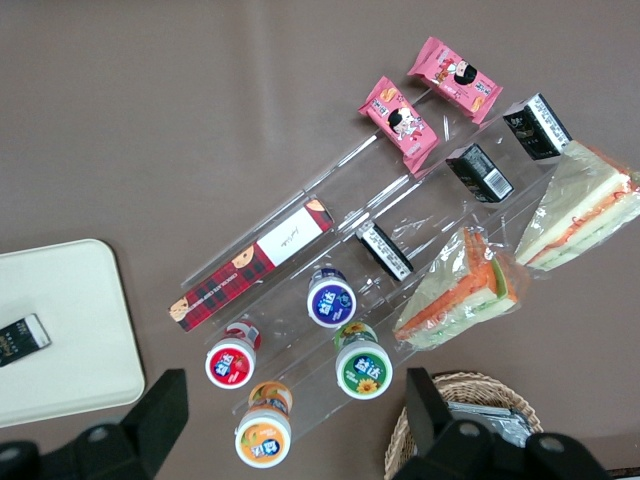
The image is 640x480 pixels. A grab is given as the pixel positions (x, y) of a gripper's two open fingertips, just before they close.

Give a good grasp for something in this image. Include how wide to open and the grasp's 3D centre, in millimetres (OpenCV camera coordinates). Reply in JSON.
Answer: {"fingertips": [[422, 104], [464, 55]], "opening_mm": 88, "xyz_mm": [166, -225, 536]}

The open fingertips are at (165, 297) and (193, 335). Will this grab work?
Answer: No

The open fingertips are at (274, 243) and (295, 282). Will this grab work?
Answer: No

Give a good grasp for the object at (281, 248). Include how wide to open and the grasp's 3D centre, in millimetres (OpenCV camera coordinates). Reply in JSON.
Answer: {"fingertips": [[238, 242], [268, 280]], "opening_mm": 64, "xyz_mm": [-94, 28, 511]}

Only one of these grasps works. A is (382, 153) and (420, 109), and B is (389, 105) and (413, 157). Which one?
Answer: A

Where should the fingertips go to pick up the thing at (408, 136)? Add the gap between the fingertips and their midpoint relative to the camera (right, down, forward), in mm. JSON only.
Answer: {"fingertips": [[378, 145], [417, 108]], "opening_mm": 76, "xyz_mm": [103, -160, 542]}

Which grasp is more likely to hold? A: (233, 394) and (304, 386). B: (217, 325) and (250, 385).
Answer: B

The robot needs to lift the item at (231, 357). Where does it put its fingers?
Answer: [[204, 342], [262, 368]]

